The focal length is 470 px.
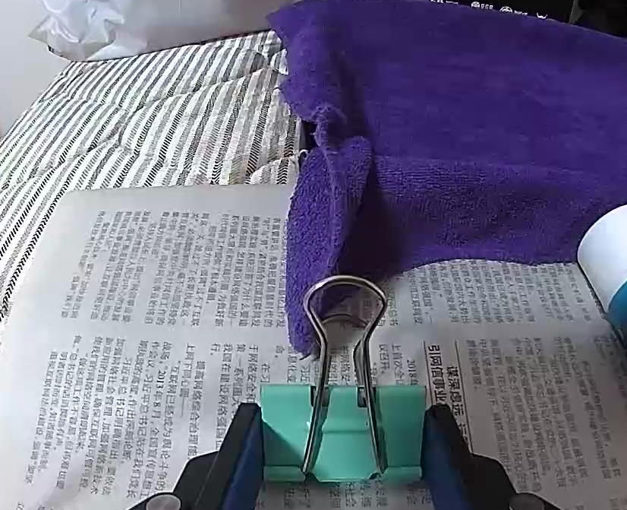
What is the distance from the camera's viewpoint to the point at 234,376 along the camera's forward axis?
0.433 feet

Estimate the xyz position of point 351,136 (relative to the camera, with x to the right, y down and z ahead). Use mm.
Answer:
(12, -38, 146)

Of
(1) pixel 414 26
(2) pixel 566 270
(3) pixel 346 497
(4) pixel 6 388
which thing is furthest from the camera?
(1) pixel 414 26

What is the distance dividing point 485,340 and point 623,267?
0.05 metres

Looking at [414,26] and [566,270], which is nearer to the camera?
[566,270]

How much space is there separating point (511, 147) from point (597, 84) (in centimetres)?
14.4

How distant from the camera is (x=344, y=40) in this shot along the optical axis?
0.26m

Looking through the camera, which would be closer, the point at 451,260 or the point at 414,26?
the point at 451,260

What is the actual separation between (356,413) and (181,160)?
0.16 m

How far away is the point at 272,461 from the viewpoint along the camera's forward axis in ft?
0.35

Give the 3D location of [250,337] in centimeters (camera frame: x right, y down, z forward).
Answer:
(-2.0, 2.5, 14.2)

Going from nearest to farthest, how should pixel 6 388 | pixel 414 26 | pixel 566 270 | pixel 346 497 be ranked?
pixel 346 497 < pixel 6 388 < pixel 566 270 < pixel 414 26

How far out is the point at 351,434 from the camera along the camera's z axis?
10.5cm

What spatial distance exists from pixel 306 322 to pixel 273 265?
0.04m

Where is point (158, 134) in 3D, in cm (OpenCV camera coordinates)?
(-8.3, -6.5, 23.3)

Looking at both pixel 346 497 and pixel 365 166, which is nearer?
pixel 346 497

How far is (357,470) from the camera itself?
0.340 feet

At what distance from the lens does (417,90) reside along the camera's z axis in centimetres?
24.8

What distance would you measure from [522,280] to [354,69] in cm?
15.8

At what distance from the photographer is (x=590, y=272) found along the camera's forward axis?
0.14 meters

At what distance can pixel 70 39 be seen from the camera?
0.996ft

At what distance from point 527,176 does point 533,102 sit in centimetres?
13.8

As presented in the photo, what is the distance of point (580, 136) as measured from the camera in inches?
8.69
